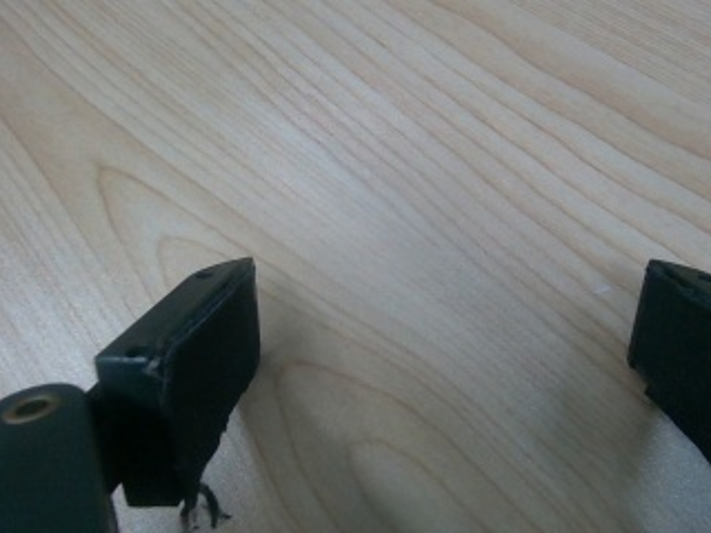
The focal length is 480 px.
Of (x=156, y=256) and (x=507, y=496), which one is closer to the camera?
(x=507, y=496)

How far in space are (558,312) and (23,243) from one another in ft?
0.461

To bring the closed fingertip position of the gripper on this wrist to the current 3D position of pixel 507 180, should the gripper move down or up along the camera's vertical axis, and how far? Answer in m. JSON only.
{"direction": "up", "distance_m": 0.033}

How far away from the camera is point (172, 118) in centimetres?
15.2

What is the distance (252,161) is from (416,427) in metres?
0.088

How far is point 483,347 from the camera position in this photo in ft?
0.374

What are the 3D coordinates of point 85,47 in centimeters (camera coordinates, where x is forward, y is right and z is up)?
(16.8, -8.9, 7.3)

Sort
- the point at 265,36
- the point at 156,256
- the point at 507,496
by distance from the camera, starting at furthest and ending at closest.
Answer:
the point at 265,36
the point at 156,256
the point at 507,496

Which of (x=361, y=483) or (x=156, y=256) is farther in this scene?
(x=156, y=256)

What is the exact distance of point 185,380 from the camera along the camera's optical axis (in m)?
0.072

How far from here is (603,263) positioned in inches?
4.77

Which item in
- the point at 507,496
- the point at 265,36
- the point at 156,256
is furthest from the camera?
the point at 265,36

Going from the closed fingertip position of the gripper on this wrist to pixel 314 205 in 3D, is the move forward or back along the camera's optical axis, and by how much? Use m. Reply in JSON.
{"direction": "forward", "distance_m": 0.024}

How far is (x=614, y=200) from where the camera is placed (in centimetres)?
12.8

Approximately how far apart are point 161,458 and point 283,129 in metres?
0.102

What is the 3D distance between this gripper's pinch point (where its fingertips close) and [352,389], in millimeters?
28

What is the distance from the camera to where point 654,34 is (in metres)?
0.153

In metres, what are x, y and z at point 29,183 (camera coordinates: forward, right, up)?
(0.144, -0.092, 0.024)

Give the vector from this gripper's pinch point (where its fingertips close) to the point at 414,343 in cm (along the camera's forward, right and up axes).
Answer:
(0.5, -0.4, -1.0)

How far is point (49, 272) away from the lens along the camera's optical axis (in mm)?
130

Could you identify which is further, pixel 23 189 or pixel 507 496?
pixel 23 189

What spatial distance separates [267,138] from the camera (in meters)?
0.146

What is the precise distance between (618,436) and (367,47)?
13.5cm

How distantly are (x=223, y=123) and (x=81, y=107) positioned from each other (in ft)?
0.151

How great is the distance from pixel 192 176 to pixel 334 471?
0.090 metres

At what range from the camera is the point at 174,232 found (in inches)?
5.32

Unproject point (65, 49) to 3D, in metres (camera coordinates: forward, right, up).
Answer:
(0.168, -0.096, 0.072)
